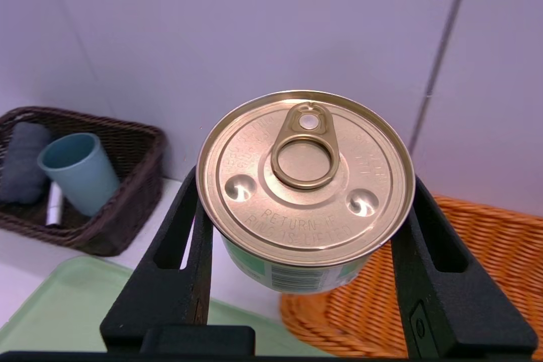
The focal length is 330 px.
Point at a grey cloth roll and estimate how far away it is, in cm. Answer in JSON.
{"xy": [22, 161], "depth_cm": 48.0}
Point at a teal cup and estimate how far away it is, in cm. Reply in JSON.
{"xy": [77, 170], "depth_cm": 41.0}
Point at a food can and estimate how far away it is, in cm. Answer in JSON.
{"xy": [305, 181], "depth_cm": 9.7}
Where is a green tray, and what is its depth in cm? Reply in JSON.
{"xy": [59, 307], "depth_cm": 39.5}
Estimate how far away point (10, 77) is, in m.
0.509
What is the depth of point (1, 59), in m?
0.486
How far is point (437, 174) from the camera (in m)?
0.356
